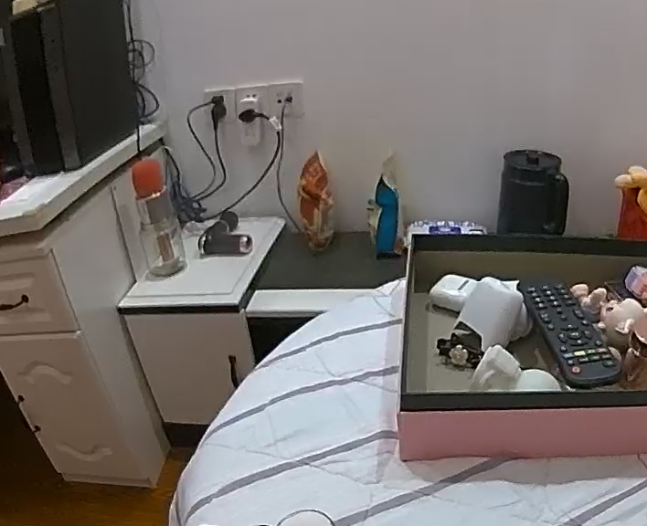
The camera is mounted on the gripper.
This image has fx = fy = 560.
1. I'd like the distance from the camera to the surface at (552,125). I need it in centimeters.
Roughly 120.4 cm.
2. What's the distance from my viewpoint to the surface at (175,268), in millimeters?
Roughly 1244 mm.
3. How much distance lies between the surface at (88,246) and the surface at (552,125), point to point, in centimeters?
Roughly 103.6 cm.
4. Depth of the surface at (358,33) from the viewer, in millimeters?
Roughly 1207 mm.
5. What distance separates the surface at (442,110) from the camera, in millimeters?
Roughly 1247 mm.
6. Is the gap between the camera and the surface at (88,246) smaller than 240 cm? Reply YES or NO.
YES.
